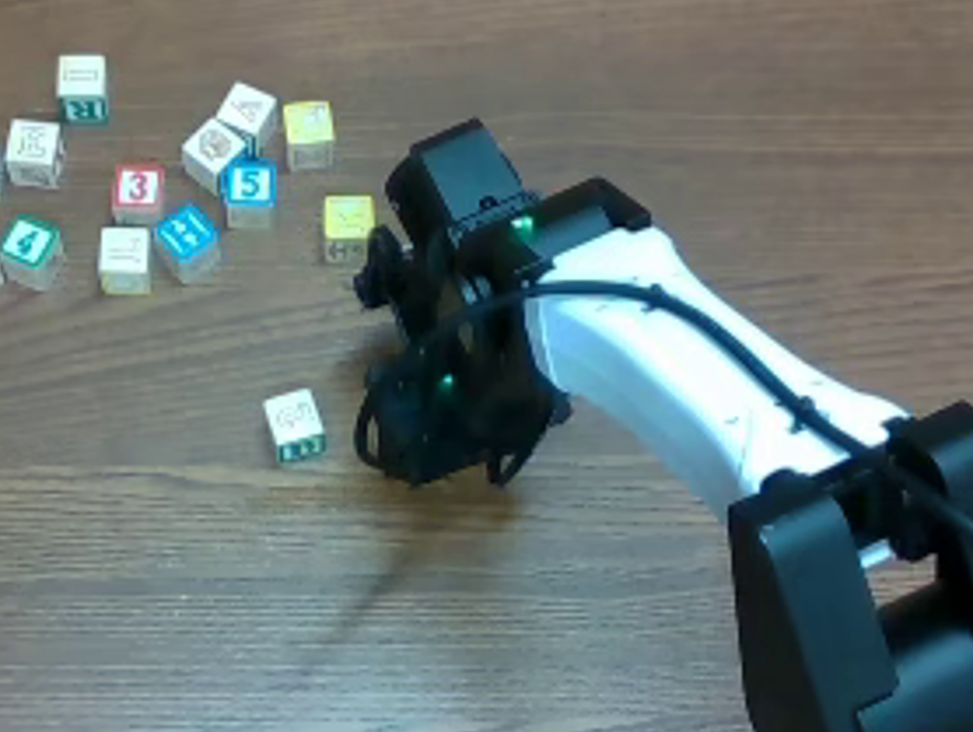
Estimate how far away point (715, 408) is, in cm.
56.9
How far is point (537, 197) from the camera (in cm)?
75.5
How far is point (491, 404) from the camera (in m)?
0.802
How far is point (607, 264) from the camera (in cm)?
65.2
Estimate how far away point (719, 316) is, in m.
0.609
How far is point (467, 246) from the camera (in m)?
0.706
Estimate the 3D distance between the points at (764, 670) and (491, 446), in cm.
31.7
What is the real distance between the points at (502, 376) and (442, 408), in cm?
6.4
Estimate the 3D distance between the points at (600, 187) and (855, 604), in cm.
25.6
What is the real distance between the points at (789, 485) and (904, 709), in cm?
8.4
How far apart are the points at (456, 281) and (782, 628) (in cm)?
23.8
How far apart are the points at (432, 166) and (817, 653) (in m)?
0.336
